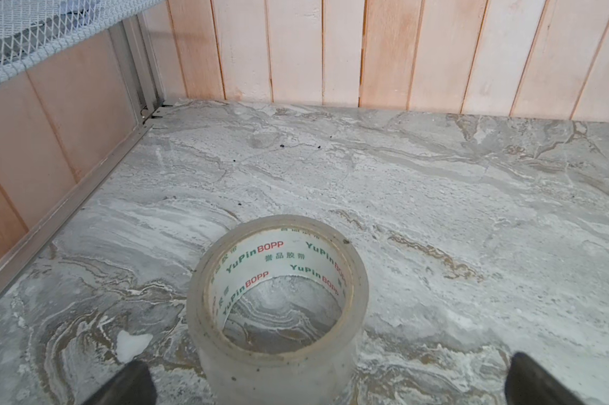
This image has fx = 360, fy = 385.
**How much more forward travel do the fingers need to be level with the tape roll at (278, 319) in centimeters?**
10.0 centimetres or so.

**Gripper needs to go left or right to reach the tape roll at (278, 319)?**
Left, as far as I can tell.

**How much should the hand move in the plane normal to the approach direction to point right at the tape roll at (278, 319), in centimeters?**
Shift 3.2 centimetres left and 9.3 centimetres down.

